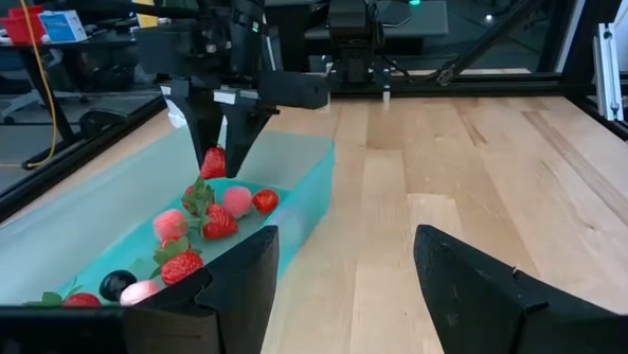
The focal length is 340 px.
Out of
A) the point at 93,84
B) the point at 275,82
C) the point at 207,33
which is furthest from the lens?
the point at 93,84

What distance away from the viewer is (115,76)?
3481mm

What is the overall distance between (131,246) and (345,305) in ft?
0.697

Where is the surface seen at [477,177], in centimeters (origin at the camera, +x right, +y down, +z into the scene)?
(18.7, 0.1, 38.9)

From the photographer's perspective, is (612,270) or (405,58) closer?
(612,270)

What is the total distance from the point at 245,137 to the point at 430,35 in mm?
709

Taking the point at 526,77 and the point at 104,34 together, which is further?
the point at 104,34

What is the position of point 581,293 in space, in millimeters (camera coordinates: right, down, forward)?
(200, 86, 249)

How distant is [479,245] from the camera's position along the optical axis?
29.7cm

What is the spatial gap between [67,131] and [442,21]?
278.7 cm

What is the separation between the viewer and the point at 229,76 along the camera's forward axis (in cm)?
29.2

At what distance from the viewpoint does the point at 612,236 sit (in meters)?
0.295

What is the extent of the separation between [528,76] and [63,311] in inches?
29.23

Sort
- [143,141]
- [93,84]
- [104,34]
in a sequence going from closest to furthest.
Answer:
[143,141] < [104,34] < [93,84]

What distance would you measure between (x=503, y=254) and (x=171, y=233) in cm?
29.4

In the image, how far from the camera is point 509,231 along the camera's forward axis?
30.9 centimetres

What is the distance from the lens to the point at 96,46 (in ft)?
6.320

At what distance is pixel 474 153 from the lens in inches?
17.24

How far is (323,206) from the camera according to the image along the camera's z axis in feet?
1.120

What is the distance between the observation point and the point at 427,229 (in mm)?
100

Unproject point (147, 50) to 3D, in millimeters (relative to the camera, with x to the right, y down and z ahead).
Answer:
(-129, -98, 268)

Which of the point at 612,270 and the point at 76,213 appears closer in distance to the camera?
the point at 612,270

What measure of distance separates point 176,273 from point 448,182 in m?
0.293
